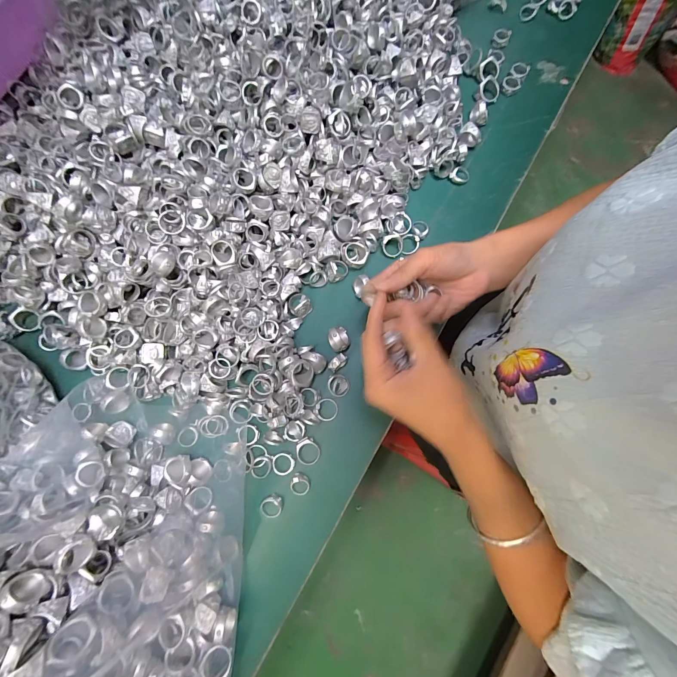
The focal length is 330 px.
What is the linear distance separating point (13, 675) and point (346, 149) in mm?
522

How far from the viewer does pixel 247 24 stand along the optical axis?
0.365 m

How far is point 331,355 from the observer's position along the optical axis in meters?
0.369

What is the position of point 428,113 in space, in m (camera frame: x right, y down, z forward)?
(0.109, -0.273, 0.402)

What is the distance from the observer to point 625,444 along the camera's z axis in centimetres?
16.3

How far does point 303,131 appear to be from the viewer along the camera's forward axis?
36.9cm

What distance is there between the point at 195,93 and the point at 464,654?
4.617ft

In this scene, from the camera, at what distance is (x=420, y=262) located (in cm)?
29.2

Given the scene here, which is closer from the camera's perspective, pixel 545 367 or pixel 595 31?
pixel 545 367

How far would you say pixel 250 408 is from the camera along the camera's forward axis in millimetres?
353

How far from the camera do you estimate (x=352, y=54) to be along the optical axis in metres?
0.372

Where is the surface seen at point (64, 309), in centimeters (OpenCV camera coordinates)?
(-30.9, -3.2, 37.4)

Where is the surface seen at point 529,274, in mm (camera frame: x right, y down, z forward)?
(149, -50, 258)

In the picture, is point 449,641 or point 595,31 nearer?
point 595,31

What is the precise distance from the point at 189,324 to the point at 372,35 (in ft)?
1.289

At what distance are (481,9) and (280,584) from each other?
0.751 meters

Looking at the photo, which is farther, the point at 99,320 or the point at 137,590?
the point at 99,320

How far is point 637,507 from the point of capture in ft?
0.497

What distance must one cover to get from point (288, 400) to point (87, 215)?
0.279 metres

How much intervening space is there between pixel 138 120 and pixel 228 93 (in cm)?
9.9

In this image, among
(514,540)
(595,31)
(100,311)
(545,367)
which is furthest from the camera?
(595,31)

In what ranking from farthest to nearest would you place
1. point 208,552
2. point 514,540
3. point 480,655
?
1. point 480,655
2. point 208,552
3. point 514,540

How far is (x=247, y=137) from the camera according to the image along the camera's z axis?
366 millimetres
